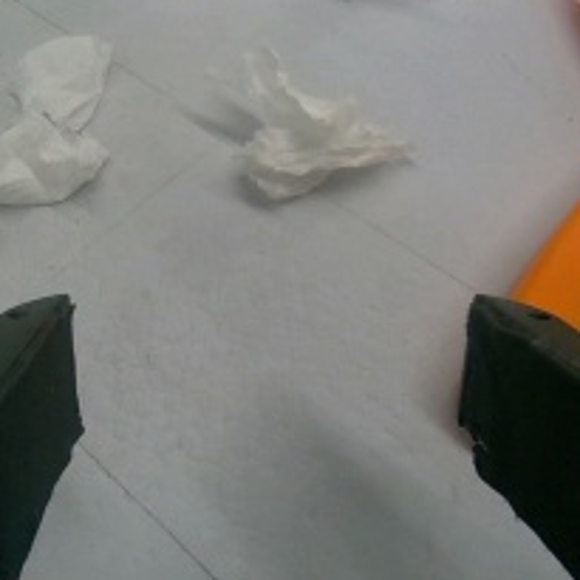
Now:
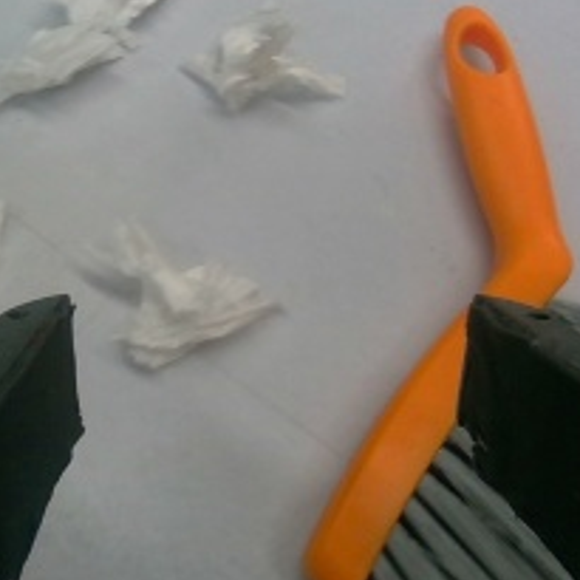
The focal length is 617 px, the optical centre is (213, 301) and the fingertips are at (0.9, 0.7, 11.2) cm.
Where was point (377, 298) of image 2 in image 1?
[515, 158]
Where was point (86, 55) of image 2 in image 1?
out of view
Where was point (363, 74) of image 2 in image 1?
out of view
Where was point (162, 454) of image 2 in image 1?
[283, 284]
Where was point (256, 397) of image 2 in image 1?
[388, 237]
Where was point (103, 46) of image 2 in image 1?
out of view
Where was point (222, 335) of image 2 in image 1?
[356, 165]
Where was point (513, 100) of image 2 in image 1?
out of view
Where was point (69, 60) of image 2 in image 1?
out of view
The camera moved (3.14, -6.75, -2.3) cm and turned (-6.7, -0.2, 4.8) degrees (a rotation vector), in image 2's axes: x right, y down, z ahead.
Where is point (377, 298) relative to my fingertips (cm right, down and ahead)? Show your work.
In image 1: (515, 158)
Lens distortion: small
With the camera's turn undone = (515, 158) rotated by (6.7, 0.2, -4.8) degrees = (512, 53)
Shift in y = 53 - 298 = -245 px
Pixels from centre = 53 - 301 = -248 px
Depth = (focal length * move down - pixels from centre * move ahead) / shift = (617 * (-6.75) - (-248) * (-2.3)) / (-245) = (-4164.75 - 570.4) / (-245) = -4735.15 / (-245) = 19.3 cm
Right of the camera = (x - centre x) * depth / focal length = (377 - 213) * 19.3 / 617 = 5.1 cm
Down from the camera = (y - centre y) * depth / focal length = (298 - 301) * 19.3 / 617 = -0.1 cm
From the fingertips = (right, down, depth) - fingertips = (5.1, -0.1, 19.3) - (0.9, 0.7, 11.2) = (4.2, -0.8, 8.1) cm
Between the fingers? no
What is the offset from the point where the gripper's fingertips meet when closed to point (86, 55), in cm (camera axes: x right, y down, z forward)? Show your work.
In image 1: out of view, so can't triangulate
Depth ~ 23.1 cm
Right of the camera = (x - centre x) * depth / focal length = (86 - 213) * 23.1 / 617 = -4.8 cm
Down from the camera = (y - centre y) * depth / focal length = (55 - 301) * 23.1 / 617 = -9.2 cm
From the fingertips = (right, down, depth) - fingertips = (-4.8, -9.2, 23.1) - (0.9, 0.7, 11.2) = (-5.7, -9.9, 11.9) cm
Between the fingers? no
